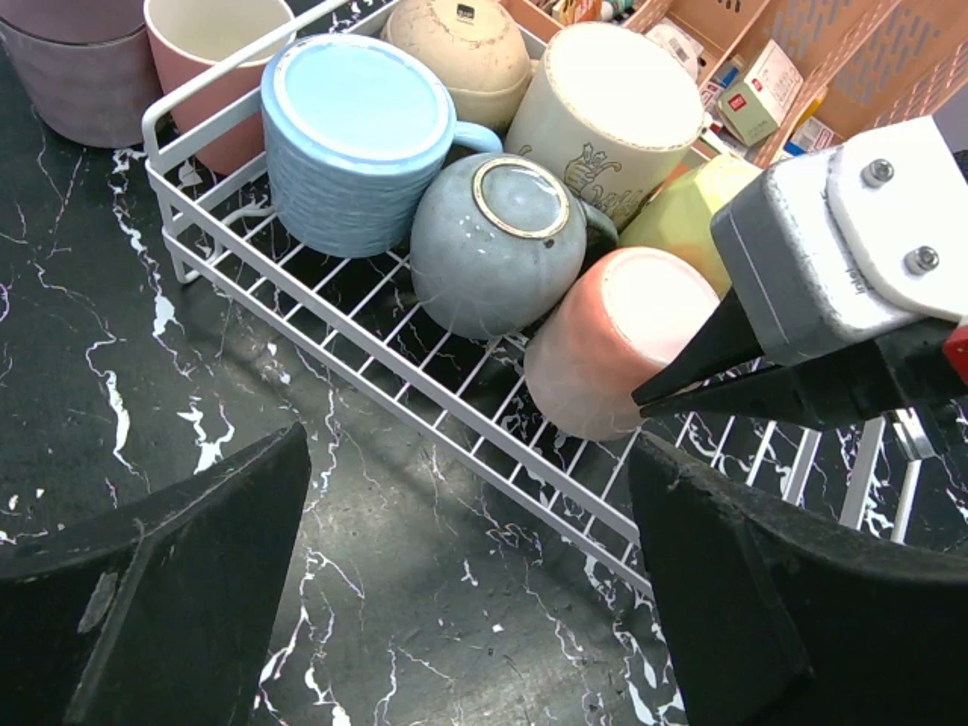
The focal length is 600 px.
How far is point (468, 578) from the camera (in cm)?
35.0
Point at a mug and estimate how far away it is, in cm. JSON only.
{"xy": [351, 173], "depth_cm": 29.0}
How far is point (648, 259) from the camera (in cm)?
31.1
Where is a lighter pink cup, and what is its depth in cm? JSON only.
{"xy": [632, 310], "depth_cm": 29.3}
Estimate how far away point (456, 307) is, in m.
0.325
